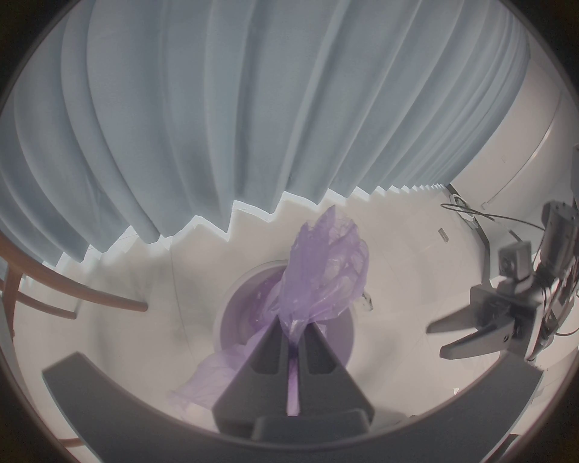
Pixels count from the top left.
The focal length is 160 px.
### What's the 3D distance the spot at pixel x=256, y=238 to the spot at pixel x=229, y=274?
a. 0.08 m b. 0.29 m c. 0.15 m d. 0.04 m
c

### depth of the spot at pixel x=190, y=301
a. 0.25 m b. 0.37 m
b

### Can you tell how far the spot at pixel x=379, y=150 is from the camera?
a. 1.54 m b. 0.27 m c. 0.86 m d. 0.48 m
d

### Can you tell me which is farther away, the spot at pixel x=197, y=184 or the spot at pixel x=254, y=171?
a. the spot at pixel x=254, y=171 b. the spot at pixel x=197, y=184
a

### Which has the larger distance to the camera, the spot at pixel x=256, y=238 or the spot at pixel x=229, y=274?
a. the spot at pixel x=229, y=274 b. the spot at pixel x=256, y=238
b

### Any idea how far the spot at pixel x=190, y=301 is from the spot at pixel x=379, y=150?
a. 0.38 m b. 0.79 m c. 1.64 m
b

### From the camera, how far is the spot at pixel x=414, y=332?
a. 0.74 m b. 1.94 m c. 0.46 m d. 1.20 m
c

